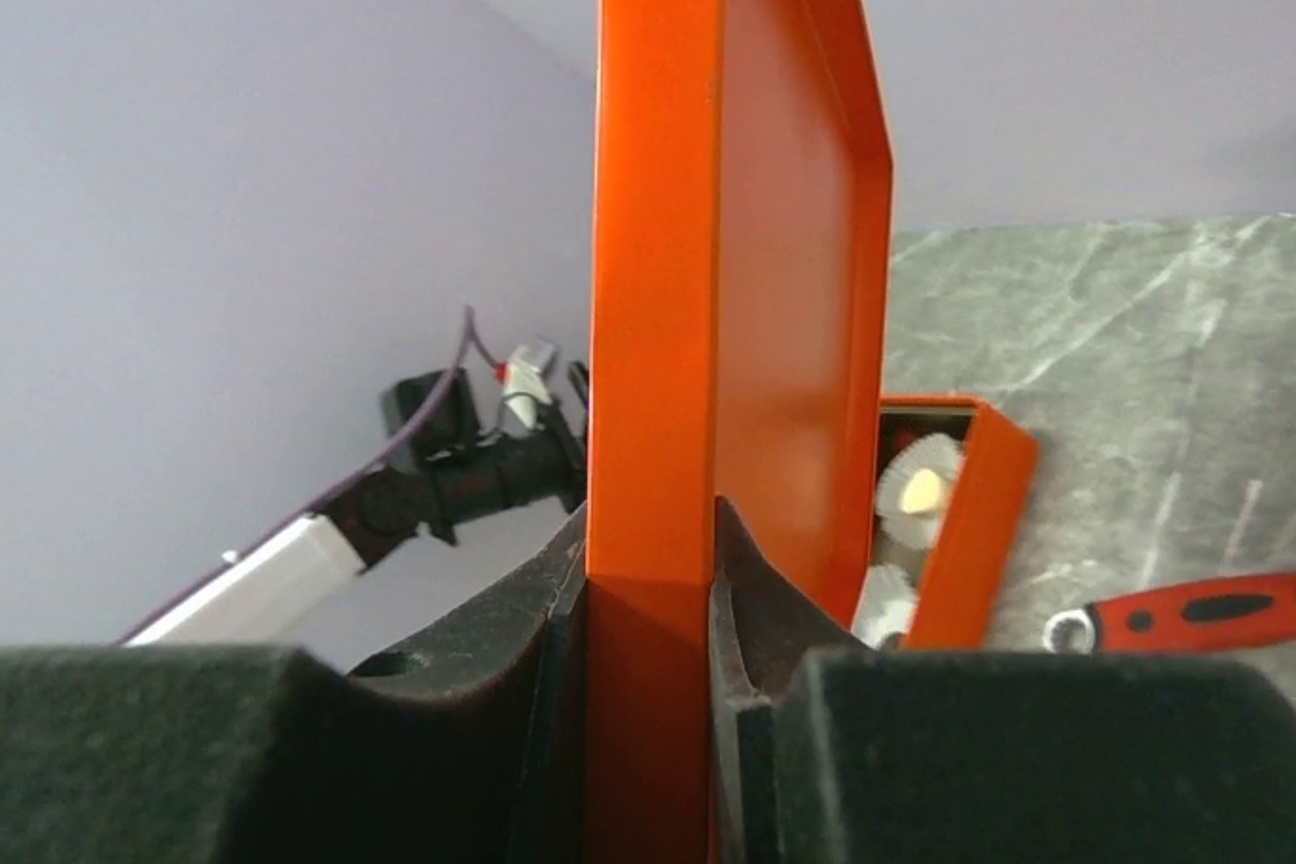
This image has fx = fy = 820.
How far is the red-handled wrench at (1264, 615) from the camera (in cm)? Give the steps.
Physical span ≈ 3.0 cm
Edge pixels: (1259, 575), (1269, 643)
Span in the image = sqrt((1269 - 1259)^2 + (643 - 575)^2) = 69 px
Depth = focal length * physical span / span in the image = 820 * 3.0 / 69 = 35.7 cm
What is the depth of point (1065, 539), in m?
0.485
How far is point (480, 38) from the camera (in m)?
0.746
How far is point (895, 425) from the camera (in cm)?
58.6
